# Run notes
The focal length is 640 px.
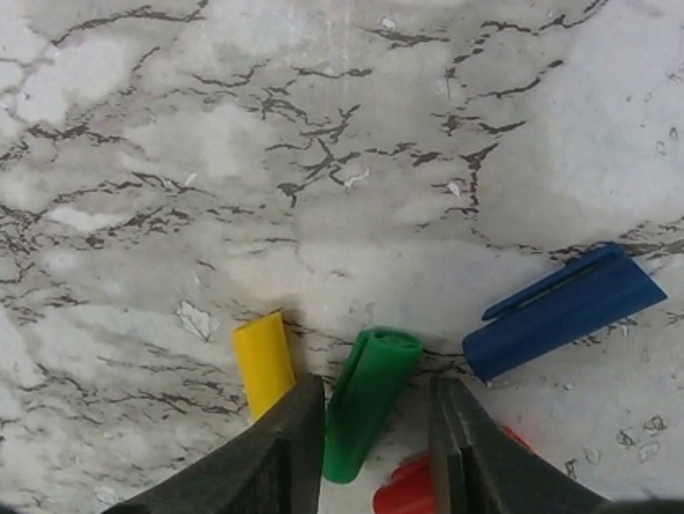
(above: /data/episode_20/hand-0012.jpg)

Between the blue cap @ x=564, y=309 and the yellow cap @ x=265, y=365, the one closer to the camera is the blue cap.
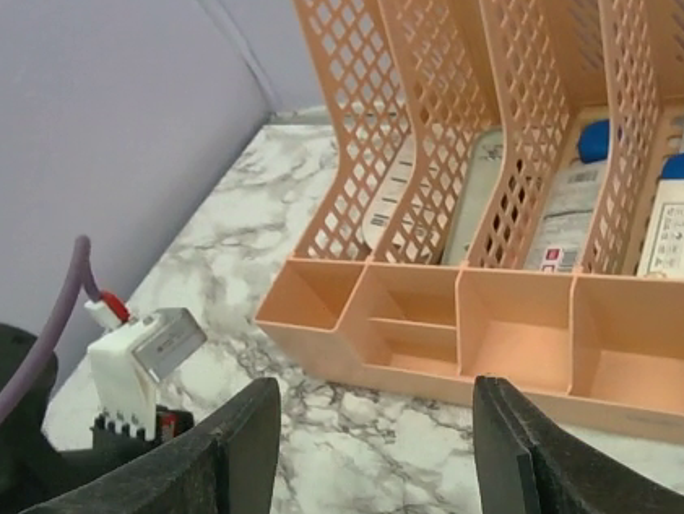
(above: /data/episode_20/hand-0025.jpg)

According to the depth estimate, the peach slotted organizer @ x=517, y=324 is 18.0 inches from the camera.
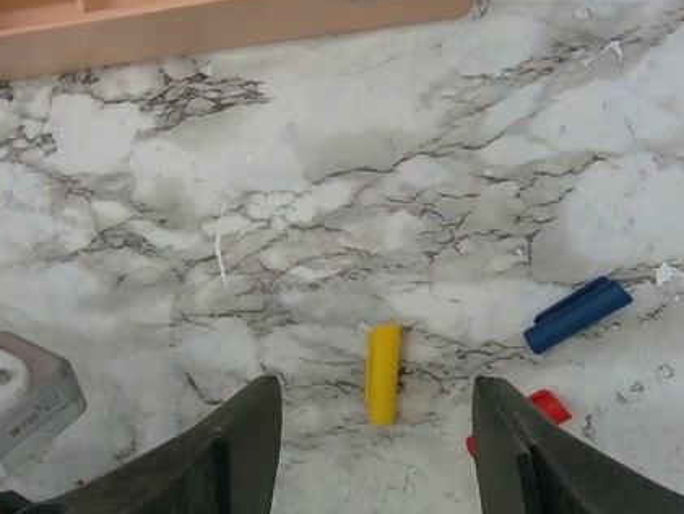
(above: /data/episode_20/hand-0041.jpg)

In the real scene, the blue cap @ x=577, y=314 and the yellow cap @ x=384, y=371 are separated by 3.2 inches, point to point.
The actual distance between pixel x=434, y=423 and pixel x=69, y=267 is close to 8.0 inches.
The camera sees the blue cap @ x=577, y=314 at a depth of 9.2 inches.
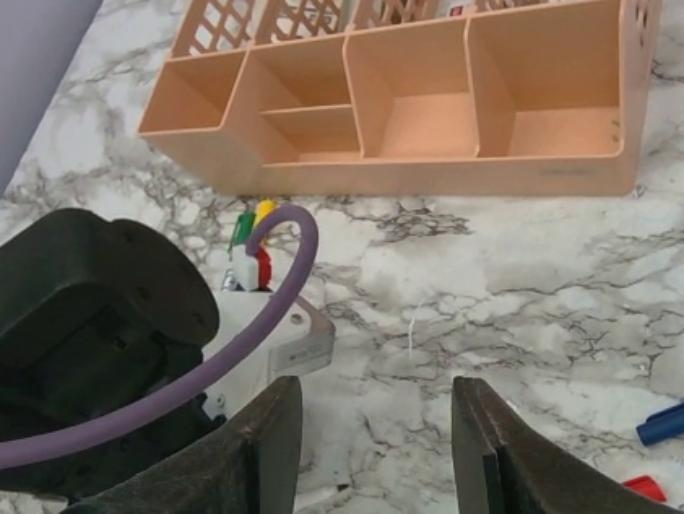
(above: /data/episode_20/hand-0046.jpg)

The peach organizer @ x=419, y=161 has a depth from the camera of 15.4 inches.
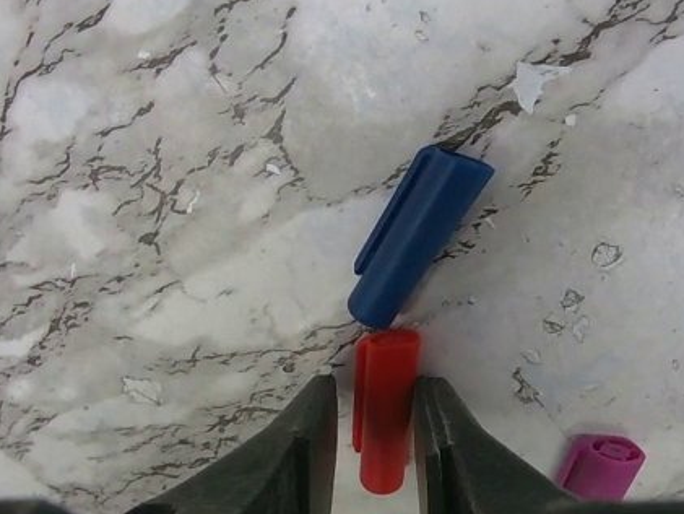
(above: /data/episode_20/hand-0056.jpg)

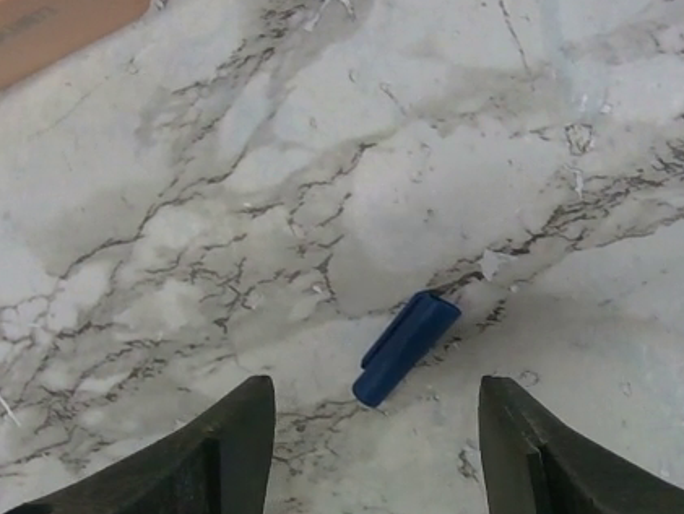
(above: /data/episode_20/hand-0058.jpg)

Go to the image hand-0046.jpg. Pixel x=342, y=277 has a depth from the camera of 17.3 inches.
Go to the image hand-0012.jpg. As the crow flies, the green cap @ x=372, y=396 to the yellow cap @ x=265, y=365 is 1.0 inches.
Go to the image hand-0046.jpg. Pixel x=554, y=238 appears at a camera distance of 14.5 inches.
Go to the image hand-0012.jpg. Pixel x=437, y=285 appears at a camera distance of 5.6 inches.
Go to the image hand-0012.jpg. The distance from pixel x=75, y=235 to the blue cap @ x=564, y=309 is 4.7 inches.
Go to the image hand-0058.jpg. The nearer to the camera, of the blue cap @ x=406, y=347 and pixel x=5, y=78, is the blue cap @ x=406, y=347.
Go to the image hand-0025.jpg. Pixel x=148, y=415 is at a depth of 13.9 inches.
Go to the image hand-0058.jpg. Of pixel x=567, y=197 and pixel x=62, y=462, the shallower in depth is pixel x=567, y=197.
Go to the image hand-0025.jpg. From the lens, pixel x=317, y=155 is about 31.1 inches away.
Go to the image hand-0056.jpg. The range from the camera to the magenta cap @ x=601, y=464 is 5.1 inches.
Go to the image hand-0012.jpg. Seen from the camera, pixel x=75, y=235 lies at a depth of 6.5 inches.
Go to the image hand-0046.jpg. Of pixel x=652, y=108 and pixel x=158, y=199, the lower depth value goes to pixel x=652, y=108.
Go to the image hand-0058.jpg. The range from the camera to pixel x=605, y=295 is 7.1 inches.
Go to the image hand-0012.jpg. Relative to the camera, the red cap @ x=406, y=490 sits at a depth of 5.9 inches.
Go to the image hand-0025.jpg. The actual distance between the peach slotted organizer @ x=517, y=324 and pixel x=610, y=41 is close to 7.9 inches.
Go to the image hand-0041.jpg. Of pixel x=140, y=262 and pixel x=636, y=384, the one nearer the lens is pixel x=636, y=384.
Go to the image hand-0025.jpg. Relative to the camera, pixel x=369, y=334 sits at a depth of 19.0 inches.
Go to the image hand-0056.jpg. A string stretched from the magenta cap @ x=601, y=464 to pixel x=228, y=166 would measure 4.1 inches.
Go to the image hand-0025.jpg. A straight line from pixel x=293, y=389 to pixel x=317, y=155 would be 13.0 inches long.
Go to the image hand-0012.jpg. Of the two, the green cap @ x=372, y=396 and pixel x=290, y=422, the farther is the green cap @ x=372, y=396.
